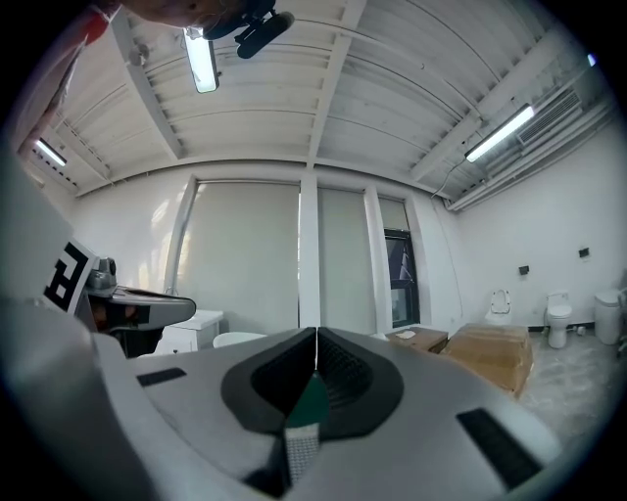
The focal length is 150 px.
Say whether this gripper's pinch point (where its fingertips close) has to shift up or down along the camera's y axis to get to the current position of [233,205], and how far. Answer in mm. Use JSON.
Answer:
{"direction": "up", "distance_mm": 681}

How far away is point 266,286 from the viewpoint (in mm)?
1619

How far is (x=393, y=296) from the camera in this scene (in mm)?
2130

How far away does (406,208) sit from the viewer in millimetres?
2370

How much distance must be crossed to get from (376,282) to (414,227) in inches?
48.63

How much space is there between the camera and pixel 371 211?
2.04 m

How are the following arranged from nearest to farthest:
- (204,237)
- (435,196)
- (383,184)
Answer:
(204,237) → (383,184) → (435,196)

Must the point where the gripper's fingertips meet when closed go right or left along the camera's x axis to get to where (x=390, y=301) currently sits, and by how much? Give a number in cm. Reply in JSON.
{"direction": "right", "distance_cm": 92.9}

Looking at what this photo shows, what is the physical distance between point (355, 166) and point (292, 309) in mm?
2059

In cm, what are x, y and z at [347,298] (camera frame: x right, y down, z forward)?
(38.3, 55.9, 179.2)

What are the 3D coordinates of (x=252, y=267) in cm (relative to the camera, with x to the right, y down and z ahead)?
(-74.1, 15.3, 162.3)

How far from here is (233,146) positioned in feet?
5.06

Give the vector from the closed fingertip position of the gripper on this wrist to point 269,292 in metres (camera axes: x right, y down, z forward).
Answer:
(-0.522, 0.375, 1.504)

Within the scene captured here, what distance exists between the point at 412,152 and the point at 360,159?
821 mm

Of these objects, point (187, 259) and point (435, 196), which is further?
point (435, 196)

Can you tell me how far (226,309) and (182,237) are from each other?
1.08 meters

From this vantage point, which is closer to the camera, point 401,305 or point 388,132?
point 388,132

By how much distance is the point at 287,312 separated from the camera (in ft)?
5.26

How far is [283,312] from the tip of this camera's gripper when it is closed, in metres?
1.65

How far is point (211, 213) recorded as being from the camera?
1.64 metres

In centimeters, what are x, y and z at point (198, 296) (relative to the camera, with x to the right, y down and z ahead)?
(-135.3, 48.9, 140.0)

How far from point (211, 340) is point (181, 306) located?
1.42 m

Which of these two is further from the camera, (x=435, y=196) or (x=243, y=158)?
(x=435, y=196)

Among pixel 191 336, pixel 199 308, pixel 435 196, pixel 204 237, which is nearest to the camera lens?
pixel 191 336

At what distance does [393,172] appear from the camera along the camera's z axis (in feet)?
6.54

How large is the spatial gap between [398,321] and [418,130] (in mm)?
2751

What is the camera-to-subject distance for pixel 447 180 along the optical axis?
204.5 centimetres
